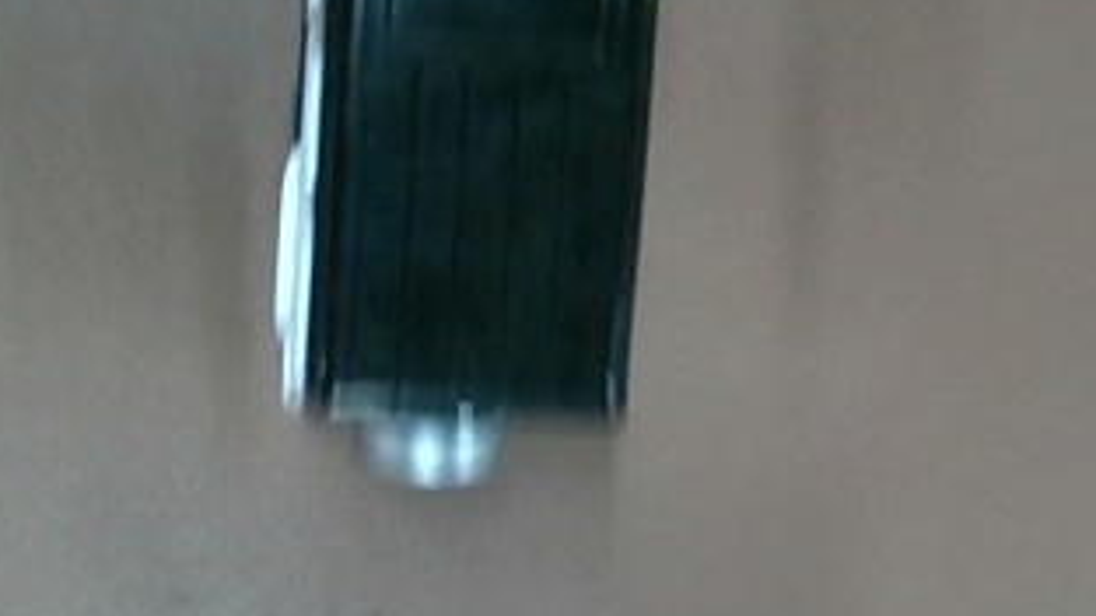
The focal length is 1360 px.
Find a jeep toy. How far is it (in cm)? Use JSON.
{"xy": [481, 173], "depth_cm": 17.0}
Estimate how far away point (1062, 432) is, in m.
0.247
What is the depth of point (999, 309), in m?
0.241
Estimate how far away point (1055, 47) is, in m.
0.236
